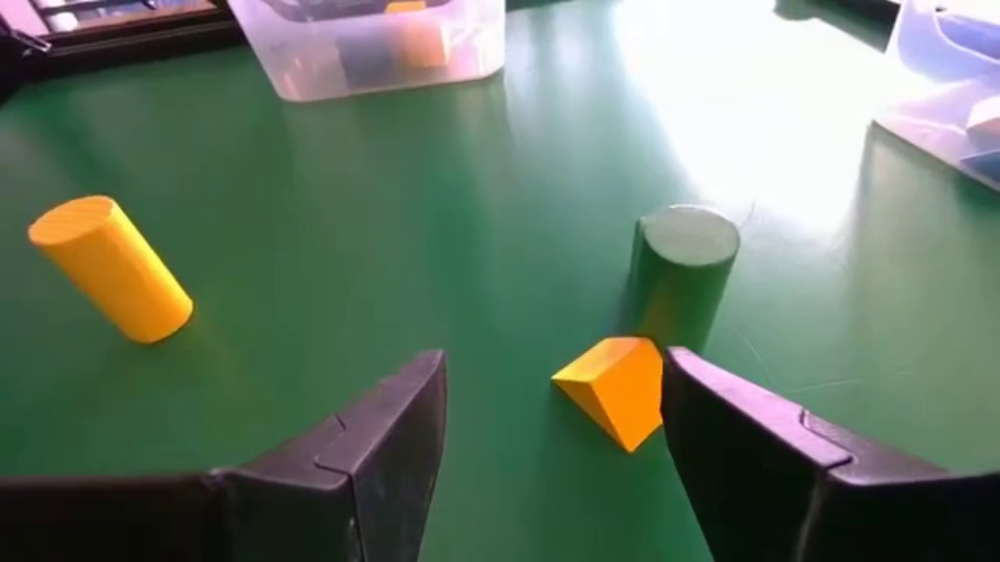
Query: Suppose the upright green cylinder at (685, 269) gets towed away from the smooth yellow cylinder at (108, 267). Which side of the upright green cylinder at (685, 269) is at the front, left or right?
Options: right | left
Result: right
Query: After the yellow wedge and the smooth yellow cylinder at (108, 267) trade places, the yellow wedge ends up on which side of where it started in the image, left or right?
Options: left | right
Result: left
Query: Would the upright green cylinder at (685, 269) be cut away before the middle if you cropped the photo bit by bit from its left side?
Options: no | yes
Result: no
